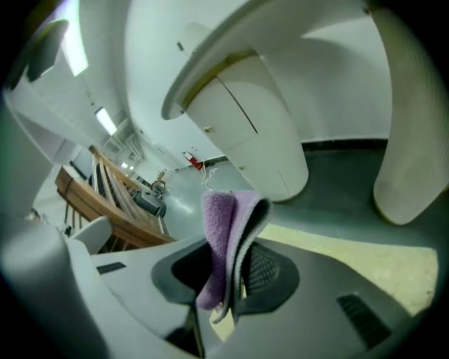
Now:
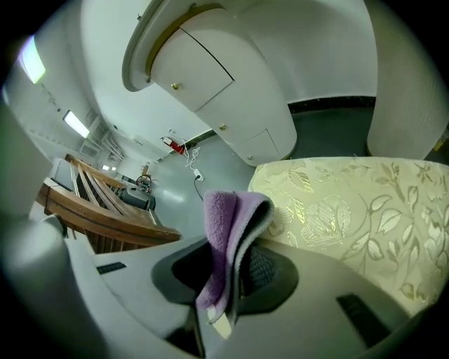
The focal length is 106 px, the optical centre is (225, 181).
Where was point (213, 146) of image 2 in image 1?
[230, 170]
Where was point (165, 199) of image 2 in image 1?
[176, 208]
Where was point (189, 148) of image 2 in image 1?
[206, 167]
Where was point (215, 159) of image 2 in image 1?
[229, 183]
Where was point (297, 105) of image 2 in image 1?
[313, 144]
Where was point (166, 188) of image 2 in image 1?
[178, 197]
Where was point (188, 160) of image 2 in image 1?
[204, 178]
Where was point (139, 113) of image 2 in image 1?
[166, 126]
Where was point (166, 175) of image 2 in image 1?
[180, 185]
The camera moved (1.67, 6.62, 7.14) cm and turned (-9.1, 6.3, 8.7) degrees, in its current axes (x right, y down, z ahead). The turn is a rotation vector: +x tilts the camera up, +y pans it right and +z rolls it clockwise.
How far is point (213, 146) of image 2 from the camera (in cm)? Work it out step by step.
In image 1: (230, 170)
Lens distortion: small
Without the rotation = (230, 170) rotated by (9.1, -6.3, -8.7) degrees = (215, 153)
Shift in y = 153 - 146 = 7 px, too small to triangulate
Estimated depth ~ 118.0 cm
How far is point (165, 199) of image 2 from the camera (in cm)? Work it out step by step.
In image 1: (176, 208)
Lens distortion: too large to triangulate
Estimated depth ~ 155.0 cm
